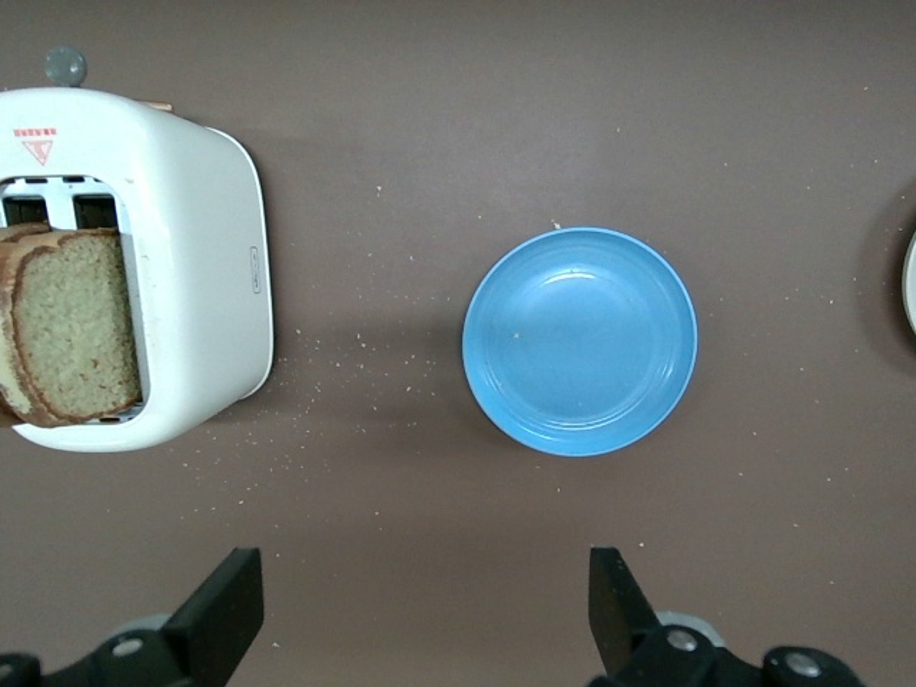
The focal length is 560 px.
Query: Is it the toaster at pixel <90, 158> or the blue plate at pixel <580, 342> that is closer to the gripper's fingertips?
Result: The toaster
Query: In the image, should the bread slice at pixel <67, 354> move up or down to reach the toaster?
Result: Up
Query: what side of the gripper is the bread slice on, horizontally speaking, in this image?
Result: Left
Query: Along the camera's depth axis, is the bread slice closer or farther than the blue plate at pixel <580, 342>?
Result: Closer
